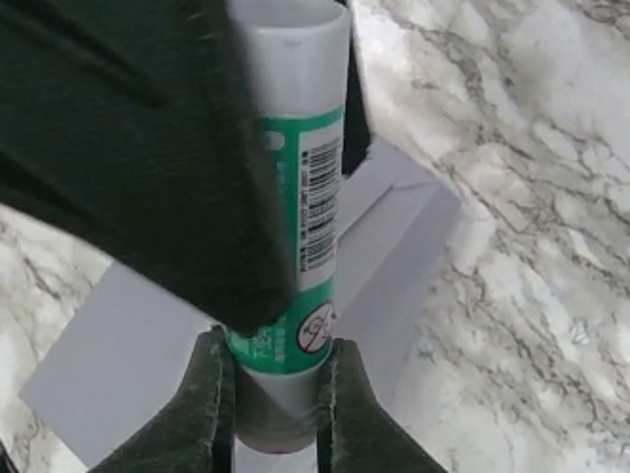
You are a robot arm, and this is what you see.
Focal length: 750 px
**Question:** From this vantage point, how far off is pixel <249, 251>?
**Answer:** 100 millimeters

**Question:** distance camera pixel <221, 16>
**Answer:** 92 millimeters

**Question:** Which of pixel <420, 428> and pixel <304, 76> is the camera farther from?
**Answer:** pixel <420, 428>

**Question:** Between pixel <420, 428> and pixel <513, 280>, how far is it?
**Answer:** 80 millimeters

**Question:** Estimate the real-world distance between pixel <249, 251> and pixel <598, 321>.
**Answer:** 263 millimeters

